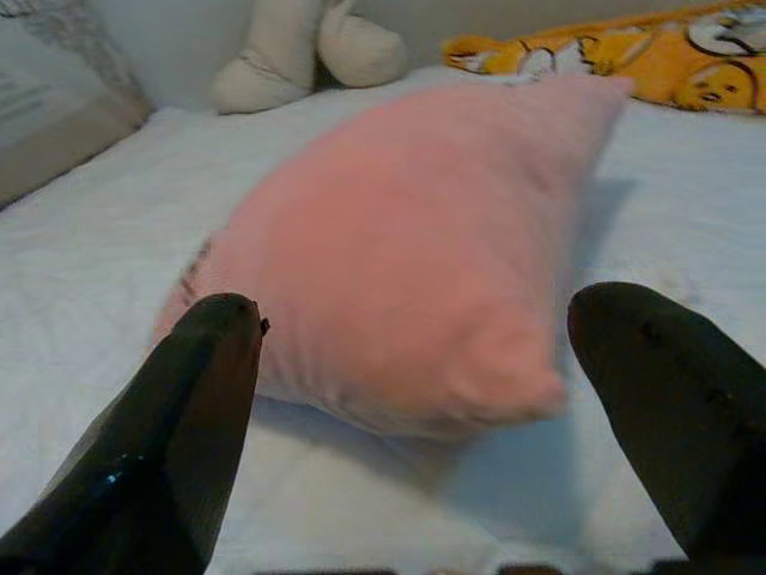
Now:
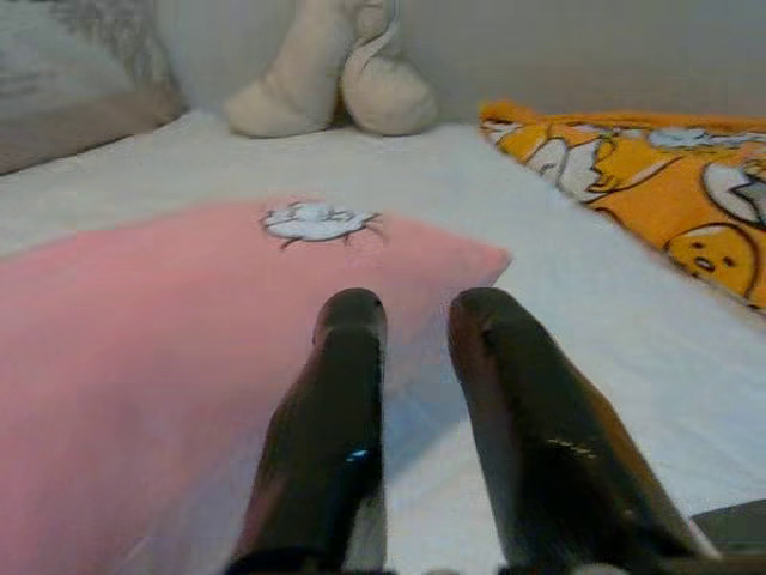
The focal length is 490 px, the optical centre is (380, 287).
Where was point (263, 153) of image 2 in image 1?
[277, 121]
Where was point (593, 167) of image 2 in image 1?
[582, 60]
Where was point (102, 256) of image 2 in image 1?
[418, 112]
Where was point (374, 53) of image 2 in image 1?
[345, 12]
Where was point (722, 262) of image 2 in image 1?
[725, 91]
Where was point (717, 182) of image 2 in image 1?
[703, 36]
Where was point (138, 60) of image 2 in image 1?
[105, 65]
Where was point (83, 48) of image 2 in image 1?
[61, 58]
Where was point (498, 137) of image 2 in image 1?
[476, 64]
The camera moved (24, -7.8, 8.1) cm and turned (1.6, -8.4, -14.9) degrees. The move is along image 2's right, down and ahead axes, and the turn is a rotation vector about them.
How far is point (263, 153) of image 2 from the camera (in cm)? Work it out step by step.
In image 1: (277, 121)
Lens distortion: small
Corrected for the turn = (277, 121) rotated by (-1.6, 8.4, 14.9) degrees = (393, 127)
Shift in x = 393 - 263 = 130 px
Pixels from centre = 393 - 380 = 13 px
Depth = (focal length * move right - pixels from centre * move ahead) / shift = (490 * 24 - 13 * 8.1) / 130 = (11760 - 105.3) / 130 = 11654.7 / 130 = 89.7 cm
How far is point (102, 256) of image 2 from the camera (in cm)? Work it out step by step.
In image 1: (418, 112)
Lens distortion: small
Corrected for the turn = (418, 112) rotated by (-1.6, 8.4, 14.9) degrees = (533, 148)
Shift in x = 533 - 102 = 431 px
Pixels from centre = 533 - 380 = 153 px
Depth = (focal length * move right - pixels from centre * move ahead) / shift = (490 * 24 - 153 * 8.1) / 431 = (11760 - 1239.3) / 431 = 10520.7 / 431 = 24.4 cm
